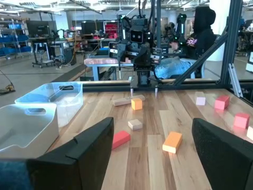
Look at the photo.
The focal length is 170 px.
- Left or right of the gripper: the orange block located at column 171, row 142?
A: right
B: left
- A
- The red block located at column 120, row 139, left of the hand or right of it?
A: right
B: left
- B
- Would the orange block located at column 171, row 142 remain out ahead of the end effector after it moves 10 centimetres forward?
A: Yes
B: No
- A
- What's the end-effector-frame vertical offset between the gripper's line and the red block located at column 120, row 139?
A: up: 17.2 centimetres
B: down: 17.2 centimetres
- B
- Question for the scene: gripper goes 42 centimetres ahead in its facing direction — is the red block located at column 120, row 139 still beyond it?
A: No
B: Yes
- A
